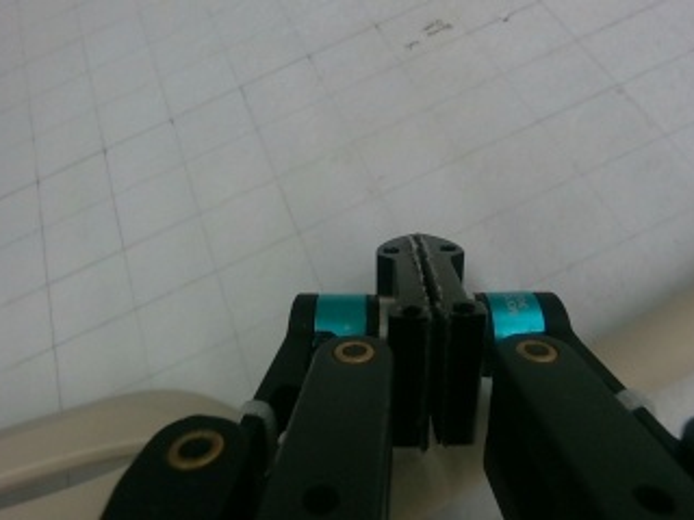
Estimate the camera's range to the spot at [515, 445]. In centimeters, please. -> 6.1 centimeters
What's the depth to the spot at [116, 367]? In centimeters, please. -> 12.2 centimeters
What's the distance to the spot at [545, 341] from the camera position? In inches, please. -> 2.7 inches
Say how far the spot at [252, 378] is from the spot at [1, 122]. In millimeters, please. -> 139 millimeters
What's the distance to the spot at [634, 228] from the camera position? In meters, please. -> 0.108 meters
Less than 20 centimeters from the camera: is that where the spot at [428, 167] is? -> yes
